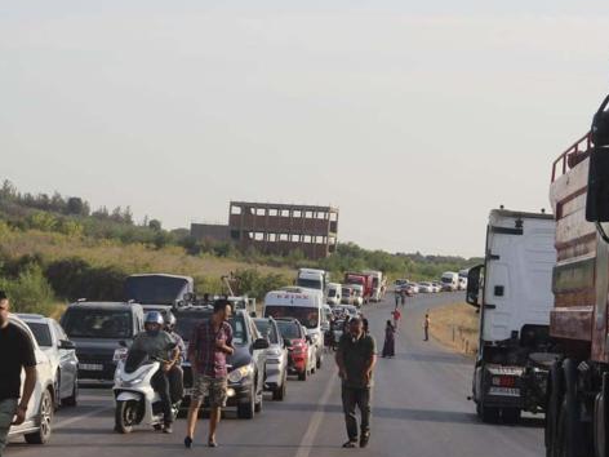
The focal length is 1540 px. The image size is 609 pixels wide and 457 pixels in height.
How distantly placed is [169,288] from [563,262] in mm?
37189

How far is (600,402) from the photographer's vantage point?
10.5 metres

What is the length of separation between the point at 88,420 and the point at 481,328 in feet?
23.1

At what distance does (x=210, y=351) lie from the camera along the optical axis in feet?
65.0

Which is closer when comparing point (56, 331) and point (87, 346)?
point (56, 331)

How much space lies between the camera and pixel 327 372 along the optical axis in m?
48.0

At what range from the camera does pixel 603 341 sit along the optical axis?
1075cm

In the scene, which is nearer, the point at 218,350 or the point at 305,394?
the point at 218,350

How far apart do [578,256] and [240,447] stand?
25.7 feet

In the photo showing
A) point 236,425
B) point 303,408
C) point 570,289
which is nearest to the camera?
point 570,289

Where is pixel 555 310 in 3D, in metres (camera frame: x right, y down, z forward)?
(2.30, 0.75, 14.16)

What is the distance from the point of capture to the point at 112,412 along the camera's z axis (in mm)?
25346

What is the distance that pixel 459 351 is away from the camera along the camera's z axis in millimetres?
77112

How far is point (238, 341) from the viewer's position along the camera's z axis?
82.7ft

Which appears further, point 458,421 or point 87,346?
point 87,346

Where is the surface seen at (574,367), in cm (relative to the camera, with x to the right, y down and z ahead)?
(216, 111, 1235)

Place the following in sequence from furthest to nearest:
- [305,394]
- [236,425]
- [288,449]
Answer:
[305,394] > [236,425] > [288,449]

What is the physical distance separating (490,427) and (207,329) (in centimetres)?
783

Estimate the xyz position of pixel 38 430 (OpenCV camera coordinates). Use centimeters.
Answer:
(-325, 246, 1869)

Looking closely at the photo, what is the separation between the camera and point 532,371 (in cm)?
1613

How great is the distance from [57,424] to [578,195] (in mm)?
11232

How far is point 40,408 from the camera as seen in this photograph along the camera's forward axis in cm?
1868

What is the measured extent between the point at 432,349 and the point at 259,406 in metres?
50.3
